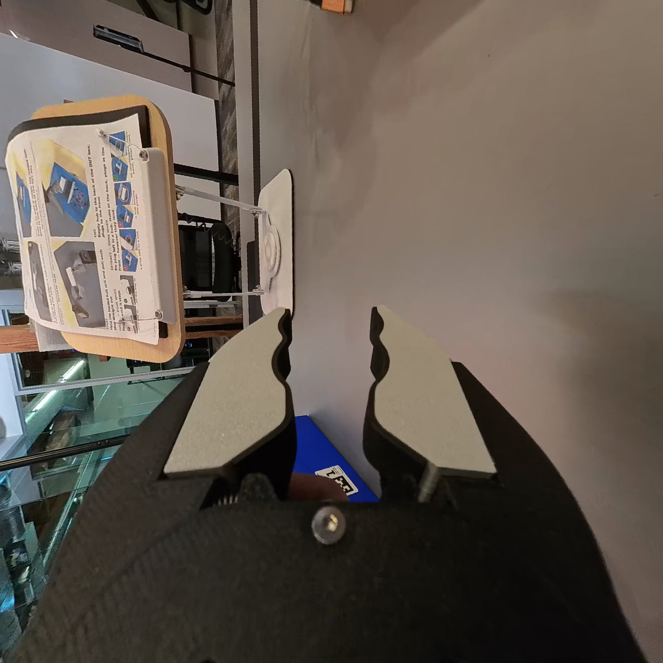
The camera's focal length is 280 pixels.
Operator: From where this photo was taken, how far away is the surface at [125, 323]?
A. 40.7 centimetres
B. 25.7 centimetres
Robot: A. 40.7 centimetres
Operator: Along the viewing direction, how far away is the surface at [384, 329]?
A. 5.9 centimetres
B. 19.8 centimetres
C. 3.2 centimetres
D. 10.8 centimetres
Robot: D. 10.8 centimetres
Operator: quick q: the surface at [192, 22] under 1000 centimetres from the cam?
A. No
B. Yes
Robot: B. Yes
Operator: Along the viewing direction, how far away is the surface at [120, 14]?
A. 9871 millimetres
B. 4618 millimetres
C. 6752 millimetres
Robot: B. 4618 millimetres
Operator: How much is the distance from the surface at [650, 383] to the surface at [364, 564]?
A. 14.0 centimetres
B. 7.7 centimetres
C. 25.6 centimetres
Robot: A. 14.0 centimetres
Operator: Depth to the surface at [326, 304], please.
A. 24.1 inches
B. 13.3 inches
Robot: B. 13.3 inches
